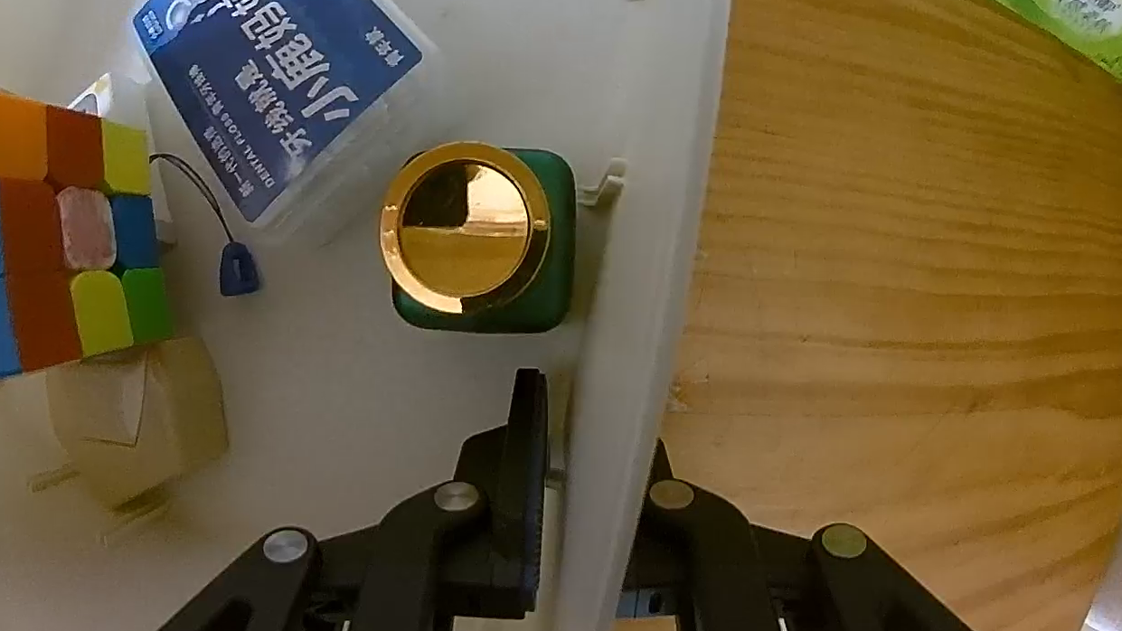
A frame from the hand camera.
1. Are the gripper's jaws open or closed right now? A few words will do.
Open, astride the bin's wall
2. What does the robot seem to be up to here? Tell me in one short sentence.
It seems to be gripping the side wall of a white bin that holds small items.
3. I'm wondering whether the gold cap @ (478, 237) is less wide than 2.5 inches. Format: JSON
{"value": true}
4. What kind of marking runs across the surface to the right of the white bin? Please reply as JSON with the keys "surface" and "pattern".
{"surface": "wood", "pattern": "wavy grain lines"}
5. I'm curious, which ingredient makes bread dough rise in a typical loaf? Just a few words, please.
Yeast
